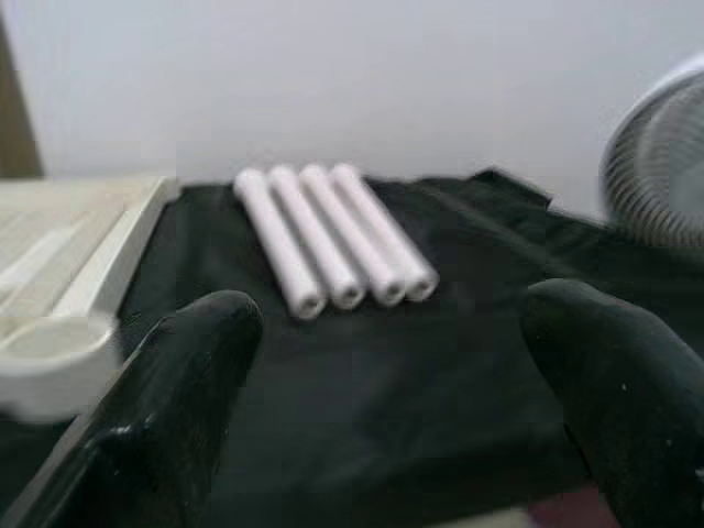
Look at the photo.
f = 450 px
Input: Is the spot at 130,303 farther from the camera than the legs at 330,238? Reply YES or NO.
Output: NO.
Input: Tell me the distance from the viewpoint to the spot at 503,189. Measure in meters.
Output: Somewhere near 0.745 m.
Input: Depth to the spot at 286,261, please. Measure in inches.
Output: About 14.8 in from the camera.
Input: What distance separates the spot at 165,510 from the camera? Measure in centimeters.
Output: It's roughly 6.2 cm from the lens.
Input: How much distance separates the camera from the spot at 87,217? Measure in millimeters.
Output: 522 mm, roughly.
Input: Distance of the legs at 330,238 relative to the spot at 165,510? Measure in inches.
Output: It comes to 14.8 in.
